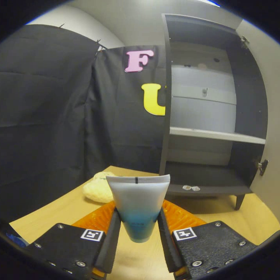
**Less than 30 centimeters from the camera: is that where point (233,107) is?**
No.

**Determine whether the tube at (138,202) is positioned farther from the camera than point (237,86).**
No.

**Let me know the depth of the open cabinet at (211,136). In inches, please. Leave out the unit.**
11.8

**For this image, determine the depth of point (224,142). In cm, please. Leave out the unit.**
51.1

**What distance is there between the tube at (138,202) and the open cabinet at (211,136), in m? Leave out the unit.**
0.290

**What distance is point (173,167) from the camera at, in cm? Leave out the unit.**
49.3

